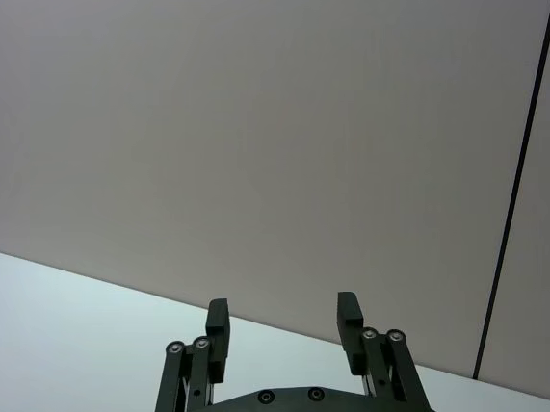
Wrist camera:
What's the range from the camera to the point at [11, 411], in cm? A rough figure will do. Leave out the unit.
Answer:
38
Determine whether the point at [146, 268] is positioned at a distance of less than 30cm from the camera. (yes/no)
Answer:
No.
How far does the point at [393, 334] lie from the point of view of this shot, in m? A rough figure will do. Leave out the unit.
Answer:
0.15
